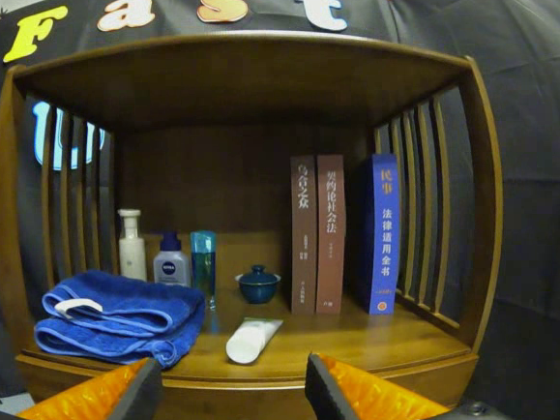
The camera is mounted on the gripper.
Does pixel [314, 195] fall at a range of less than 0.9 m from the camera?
yes

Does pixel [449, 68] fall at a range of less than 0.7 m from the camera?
yes

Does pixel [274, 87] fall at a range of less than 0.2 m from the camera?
no

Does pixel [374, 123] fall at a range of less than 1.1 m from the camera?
yes

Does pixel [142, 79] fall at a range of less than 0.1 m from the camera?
no

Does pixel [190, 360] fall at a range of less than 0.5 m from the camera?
yes

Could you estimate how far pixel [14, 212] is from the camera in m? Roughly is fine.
0.26 m

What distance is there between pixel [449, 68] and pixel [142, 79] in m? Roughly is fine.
0.36 m

